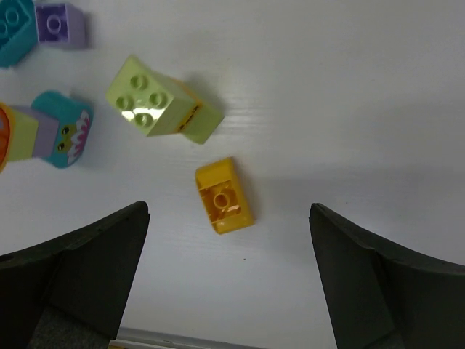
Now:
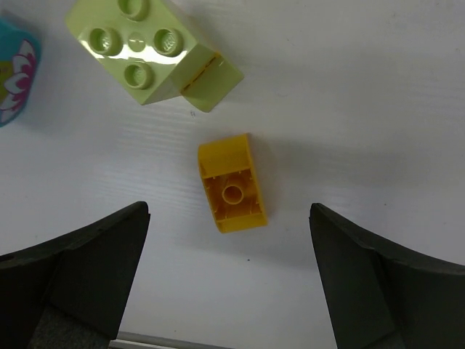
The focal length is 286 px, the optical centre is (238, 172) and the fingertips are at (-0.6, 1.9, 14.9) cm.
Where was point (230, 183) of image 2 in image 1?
[218, 193]
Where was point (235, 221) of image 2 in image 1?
[225, 222]
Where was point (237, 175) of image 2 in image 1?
[223, 186]
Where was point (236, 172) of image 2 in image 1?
[221, 183]
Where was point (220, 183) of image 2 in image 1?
[212, 193]
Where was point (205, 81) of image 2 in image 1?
[195, 122]
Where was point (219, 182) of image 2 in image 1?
[211, 192]
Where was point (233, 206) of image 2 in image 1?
[223, 210]
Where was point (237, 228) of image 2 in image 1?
[229, 228]
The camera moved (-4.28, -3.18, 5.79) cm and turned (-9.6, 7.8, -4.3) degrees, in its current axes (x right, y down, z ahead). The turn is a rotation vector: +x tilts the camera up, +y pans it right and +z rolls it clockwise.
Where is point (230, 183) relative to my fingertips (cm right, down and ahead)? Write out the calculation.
Same point in image 1: (218, 193)
Lens distortion: small
Corrected for the turn = (218, 193) rotated by (9.6, -7.8, 4.3) degrees = (178, 142)
Shift in x = 178 - 230 = -52 px
Pixels from centre = 178 - 238 = -60 px
Depth = (focal length × move right - pixels from centre × move ahead) / shift = (286 × (-4.28) - (-60) × 5.79) / (-52) = (-1224.08 - (-347.4)) / (-52) = -876.68 / (-52) = 16.9 cm
Right of the camera = (x - centre x) × depth / focal length = (230 - 238) × 16.9 / 286 = -0.5 cm
Down from the camera = (y - centre y) × depth / focal length = (183 - 172) × 16.9 / 286 = 0.6 cm
Offset = (right, down, depth) - fingertips = (-0.5, 0.6, 16.9) - (-0.6, 1.9, 14.9) = (0.1, -1.3, 2.0) cm
Between the fingers? no
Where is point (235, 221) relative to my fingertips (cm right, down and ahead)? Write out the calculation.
Same point in image 1: (225, 222)
Lens distortion: small
Corrected for the turn = (225, 222) rotated by (9.6, -7.8, 4.3) degrees = (184, 171)
Shift in x = 184 - 235 = -51 px
Pixels from centre = 184 - 238 = -54 px
Depth = (focal length × move right - pixels from centre × move ahead) / shift = (286 × (-4.28) - (-54) × 5.79) / (-51) = (-1224.08 - (-312.66)) / (-51) = -911.42 / (-51) = 17.9 cm
Right of the camera = (x - centre x) × depth / focal length = (235 - 238) × 17.9 / 286 = -0.2 cm
Down from the camera = (y - centre y) × depth / focal length = (221 - 172) × 17.9 / 286 = 3.1 cm
Offset = (right, down, depth) - fingertips = (-0.2, 3.1, 17.9) - (-0.6, 1.9, 14.9) = (0.4, 1.2, 3.0) cm
Between the fingers? no
